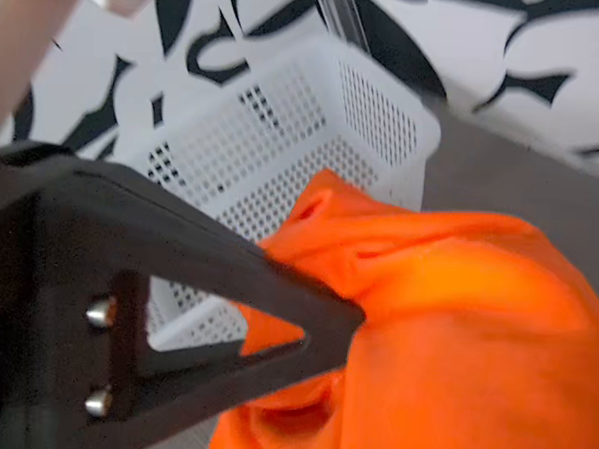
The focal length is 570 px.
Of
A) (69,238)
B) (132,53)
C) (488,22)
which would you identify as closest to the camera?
(69,238)

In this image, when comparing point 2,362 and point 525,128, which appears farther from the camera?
point 525,128

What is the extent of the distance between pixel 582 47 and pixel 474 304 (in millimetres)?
476

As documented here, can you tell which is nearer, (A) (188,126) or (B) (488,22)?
(B) (488,22)

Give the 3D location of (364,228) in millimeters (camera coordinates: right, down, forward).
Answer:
(20, 1, 164)

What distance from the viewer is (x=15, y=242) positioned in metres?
0.14

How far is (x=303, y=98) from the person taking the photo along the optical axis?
0.72 metres

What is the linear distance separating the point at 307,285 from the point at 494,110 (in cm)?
58.5

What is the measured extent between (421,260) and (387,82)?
0.47 meters

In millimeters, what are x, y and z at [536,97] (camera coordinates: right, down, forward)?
(266, -135, 603)

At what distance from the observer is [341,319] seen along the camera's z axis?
15.7cm

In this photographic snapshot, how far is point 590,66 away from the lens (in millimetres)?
517

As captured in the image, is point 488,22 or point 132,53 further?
point 132,53

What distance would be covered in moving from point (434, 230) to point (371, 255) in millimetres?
19

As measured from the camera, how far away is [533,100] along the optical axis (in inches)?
23.96

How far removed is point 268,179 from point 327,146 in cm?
8.0

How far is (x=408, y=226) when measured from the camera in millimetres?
158

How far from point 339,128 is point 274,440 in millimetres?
592

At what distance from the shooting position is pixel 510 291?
0.438 feet

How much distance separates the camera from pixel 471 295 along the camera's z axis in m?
0.14

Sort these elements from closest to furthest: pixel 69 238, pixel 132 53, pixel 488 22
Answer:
pixel 69 238
pixel 488 22
pixel 132 53

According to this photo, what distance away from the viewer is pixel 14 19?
158mm

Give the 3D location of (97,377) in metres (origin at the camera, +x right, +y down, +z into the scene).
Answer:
(-0.045, 0.035, 0.153)
